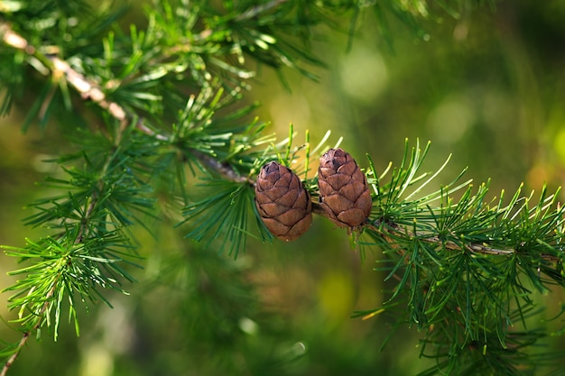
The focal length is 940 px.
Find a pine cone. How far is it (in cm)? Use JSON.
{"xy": [282, 202], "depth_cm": 33.9}
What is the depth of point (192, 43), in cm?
44.4
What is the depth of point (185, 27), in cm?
44.6
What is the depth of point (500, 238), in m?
0.328
